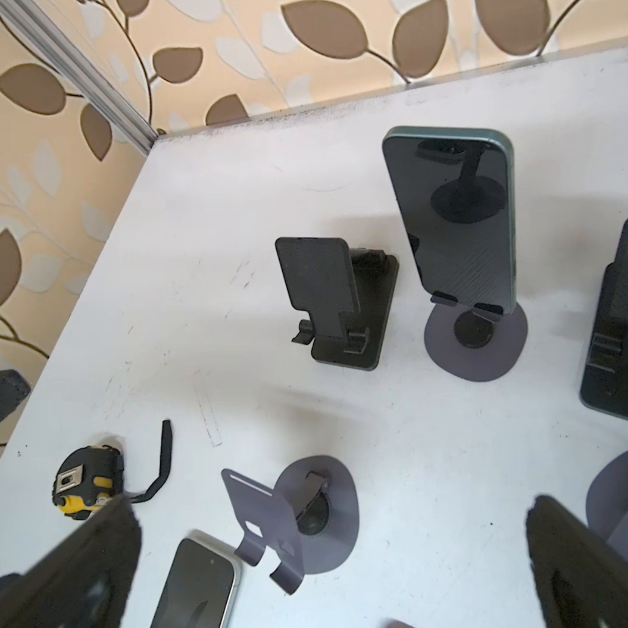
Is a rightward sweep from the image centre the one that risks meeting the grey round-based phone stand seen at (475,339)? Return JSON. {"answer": "yes"}
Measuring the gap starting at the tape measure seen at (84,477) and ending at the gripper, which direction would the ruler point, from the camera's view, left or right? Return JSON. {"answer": "right"}
